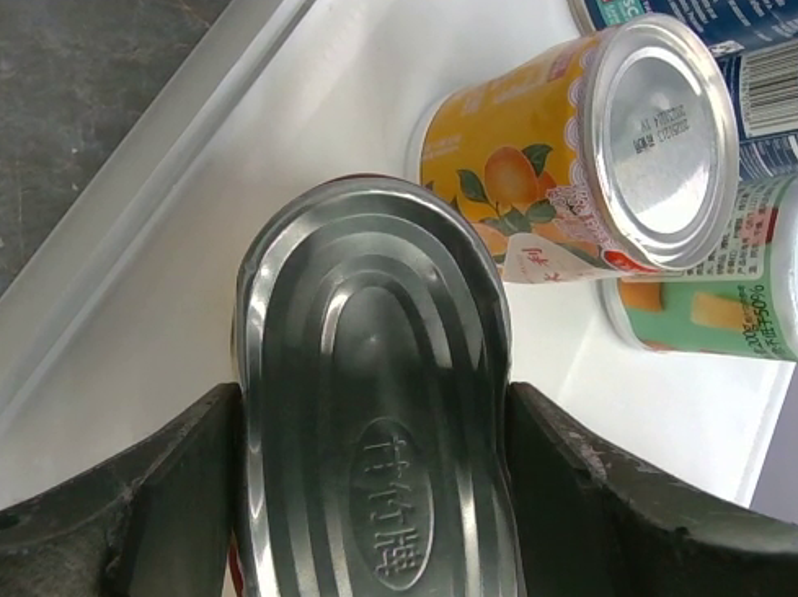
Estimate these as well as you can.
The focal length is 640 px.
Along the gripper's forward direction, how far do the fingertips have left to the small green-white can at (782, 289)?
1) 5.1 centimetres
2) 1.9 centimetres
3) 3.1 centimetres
1

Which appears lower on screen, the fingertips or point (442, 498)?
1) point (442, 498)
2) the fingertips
1

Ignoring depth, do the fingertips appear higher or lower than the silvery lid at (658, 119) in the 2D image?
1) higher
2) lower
2

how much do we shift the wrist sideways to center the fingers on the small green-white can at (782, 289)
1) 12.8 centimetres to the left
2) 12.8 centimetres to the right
2

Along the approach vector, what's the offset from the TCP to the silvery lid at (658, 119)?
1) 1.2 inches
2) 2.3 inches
2

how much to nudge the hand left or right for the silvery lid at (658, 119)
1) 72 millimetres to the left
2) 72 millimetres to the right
2

